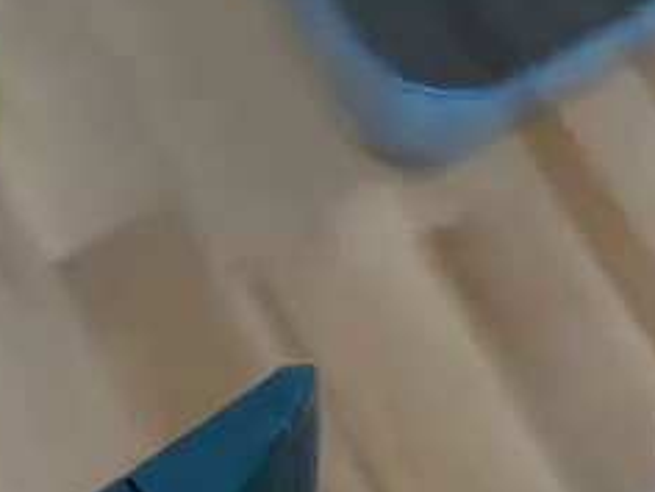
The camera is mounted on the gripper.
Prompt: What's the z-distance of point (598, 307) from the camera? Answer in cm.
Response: I'd say 25.9 centimeters.

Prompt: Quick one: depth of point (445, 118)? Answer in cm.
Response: 22.0 centimeters or so.

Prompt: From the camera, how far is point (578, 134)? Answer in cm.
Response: Looks like 26.9 centimeters.

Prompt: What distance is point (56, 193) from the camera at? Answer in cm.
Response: Estimated at 26.0 centimeters.

